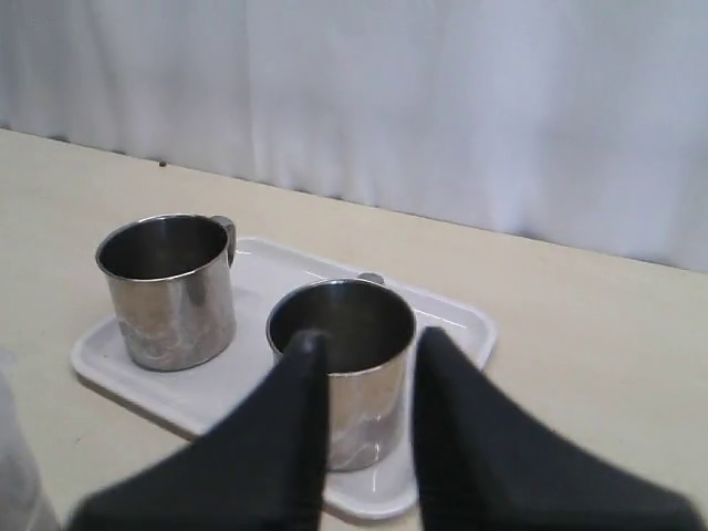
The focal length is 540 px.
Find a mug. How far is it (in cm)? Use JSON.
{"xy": [166, 264], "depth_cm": 40.5}
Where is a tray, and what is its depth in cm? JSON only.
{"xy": [190, 398], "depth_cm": 36.0}
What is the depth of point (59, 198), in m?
0.609
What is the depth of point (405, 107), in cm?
54.0
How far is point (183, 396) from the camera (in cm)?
36.2
